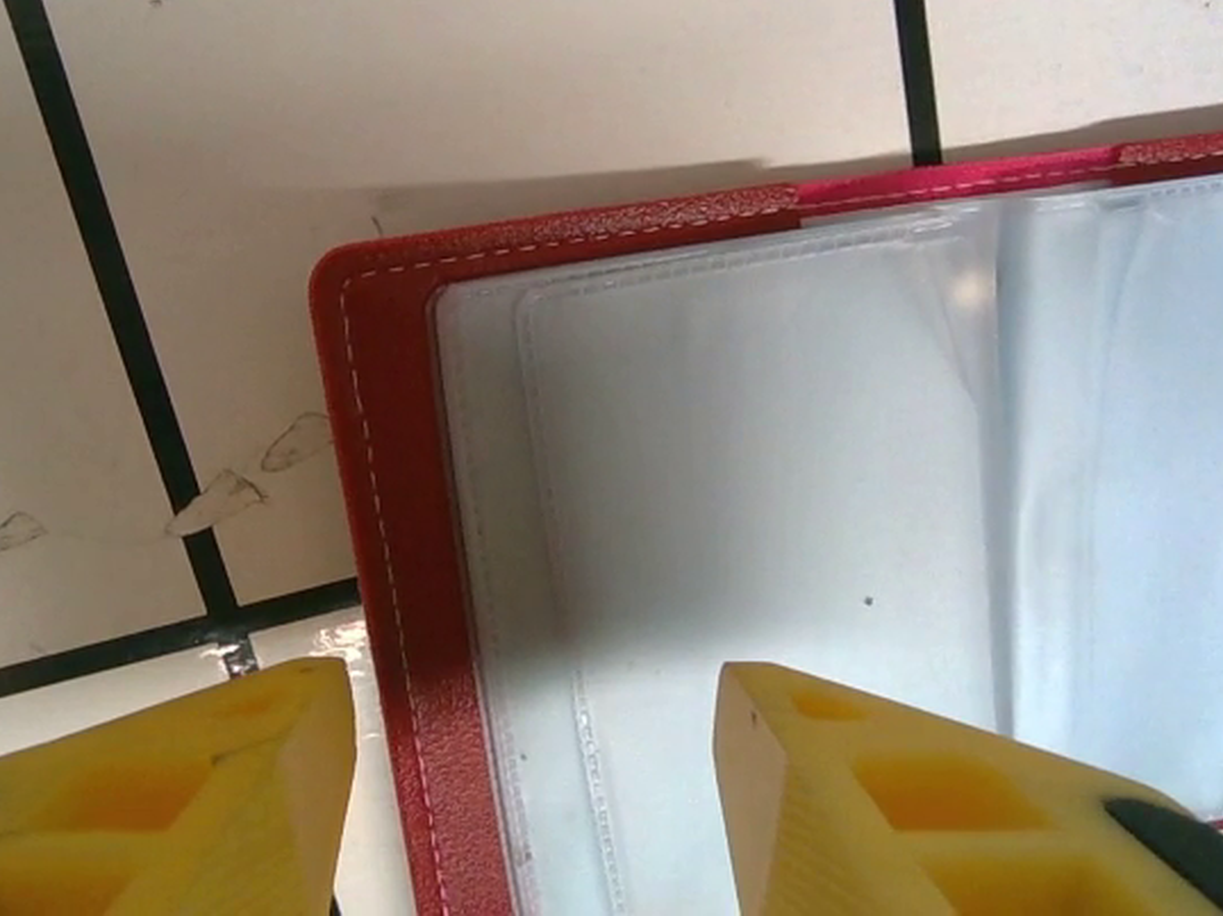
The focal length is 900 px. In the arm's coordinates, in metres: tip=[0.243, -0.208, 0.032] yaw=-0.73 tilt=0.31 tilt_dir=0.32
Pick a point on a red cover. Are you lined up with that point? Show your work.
Red cover: at (376, 289)
Going straight down, the gripper lands at: (511, 627)
Offset right in the image ≈ -0.015 m
Offset up in the image ≈ 0.041 m
Image right, in the arm's axes = (cos(yaw), sin(yaw)) = (cos(-0.73), sin(-0.73)) = (0.745, -0.667)
Image up, in the arm's axes = (-sin(yaw), cos(yaw)) = (0.667, 0.745)
Move = offset right × image right + offset up × image up = -0.015 × (0.745, -0.667) + 0.041 × (0.667, 0.745) = (0.016, 0.041) m
Target = tip + move = (0.243, -0.208) + (0.016, 0.041) = (0.259, -0.167) m
Distance to move = √(0.016² + 0.041²) = 0.044 m
Lined up (within 0.02 m)? 0.044 ≥ 0.02, so no
